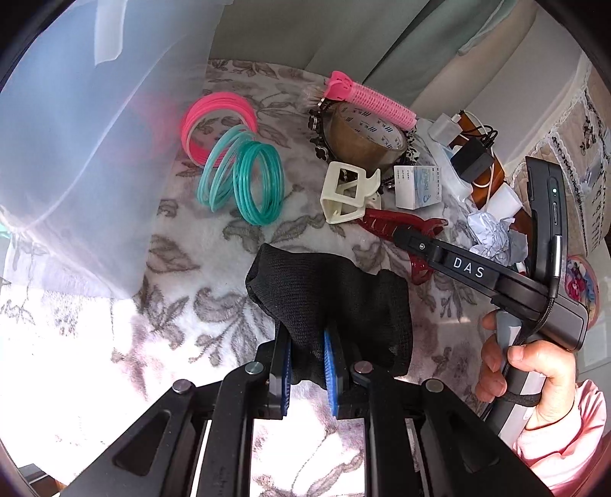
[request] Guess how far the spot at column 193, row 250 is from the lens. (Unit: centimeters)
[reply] 15.0 centimeters.
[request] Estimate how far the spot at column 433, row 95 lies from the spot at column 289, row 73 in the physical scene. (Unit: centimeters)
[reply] 30.4 centimeters.
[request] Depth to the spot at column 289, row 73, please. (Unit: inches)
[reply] 11.7 inches.
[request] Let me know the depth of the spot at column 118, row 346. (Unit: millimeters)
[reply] 107 millimeters.
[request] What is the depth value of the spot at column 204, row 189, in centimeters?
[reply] 13.1 centimeters.
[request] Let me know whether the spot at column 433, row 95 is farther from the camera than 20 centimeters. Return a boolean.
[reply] True
